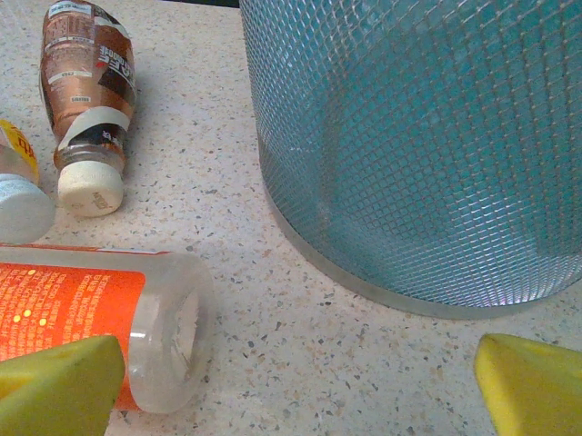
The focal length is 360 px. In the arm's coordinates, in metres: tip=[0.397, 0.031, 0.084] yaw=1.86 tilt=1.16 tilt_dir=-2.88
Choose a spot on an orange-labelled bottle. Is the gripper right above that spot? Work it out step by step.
Orange-labelled bottle: pixel (78, 305)
Going straight down, the gripper lands at: (289, 416)
Gap right in the image: about -0.069 m
Gap up in the image: about 0.018 m
Image right, in the arm's axes = (cos(yaw), sin(yaw)) = (cos(1.86), sin(1.86)) = (-0.285, 0.958)
Image up, in the arm's axes = (-sin(yaw), cos(yaw)) = (-0.958, -0.285)
Move = gap right * image right + gap up * image up = -0.069 * (-0.285, 0.958) + 0.018 * (-0.958, -0.285) = (0.002, -0.071) m
Goal = tip + move = (0.397, 0.031) + (0.002, -0.071) = (0.399, -0.040) m
Distance to move = sqrt(0.002^2 + (-0.071)^2) = 0.071 m
Lined up (within 0.02 m)? 0.071 >= 0.02, so no
